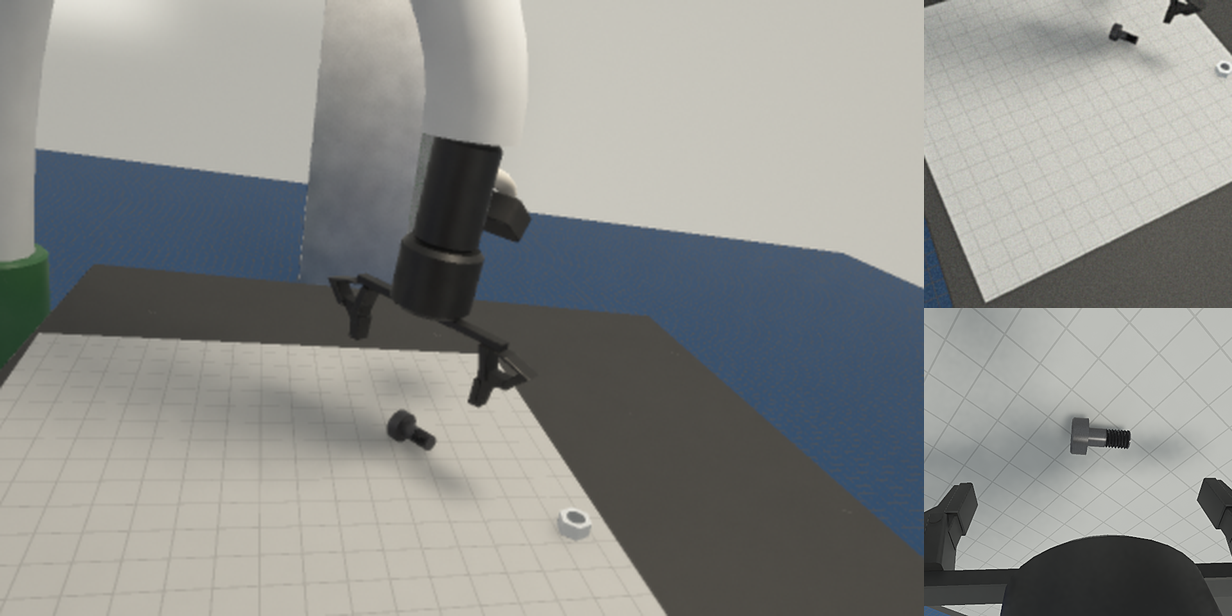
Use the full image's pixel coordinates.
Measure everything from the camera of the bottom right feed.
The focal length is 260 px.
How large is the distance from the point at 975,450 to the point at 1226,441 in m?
0.17

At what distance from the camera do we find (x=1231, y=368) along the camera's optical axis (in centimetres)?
15.1

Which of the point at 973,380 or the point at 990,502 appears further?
the point at 990,502

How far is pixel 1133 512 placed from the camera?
21.6 centimetres

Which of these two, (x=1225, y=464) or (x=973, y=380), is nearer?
(x=973, y=380)

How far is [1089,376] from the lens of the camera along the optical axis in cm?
15.3

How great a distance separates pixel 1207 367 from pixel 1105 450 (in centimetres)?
7.7

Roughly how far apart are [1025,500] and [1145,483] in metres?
0.09

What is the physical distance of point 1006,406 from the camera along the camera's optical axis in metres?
0.16

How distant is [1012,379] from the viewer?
15.4 cm

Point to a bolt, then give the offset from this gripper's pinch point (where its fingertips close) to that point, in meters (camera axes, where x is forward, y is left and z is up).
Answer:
(1095, 437), offset (0.036, -0.006, 0.028)

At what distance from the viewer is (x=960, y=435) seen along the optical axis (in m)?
0.17

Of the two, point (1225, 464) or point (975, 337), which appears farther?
point (1225, 464)

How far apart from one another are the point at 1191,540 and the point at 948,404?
0.727 feet

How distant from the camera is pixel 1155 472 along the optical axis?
0.19 meters

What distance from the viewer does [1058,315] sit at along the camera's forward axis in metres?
0.14

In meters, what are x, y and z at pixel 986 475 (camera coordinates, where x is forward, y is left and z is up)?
(0.195, 0.068, -0.010)

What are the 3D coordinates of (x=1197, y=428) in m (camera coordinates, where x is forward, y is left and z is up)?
(0.172, -0.077, 0.022)
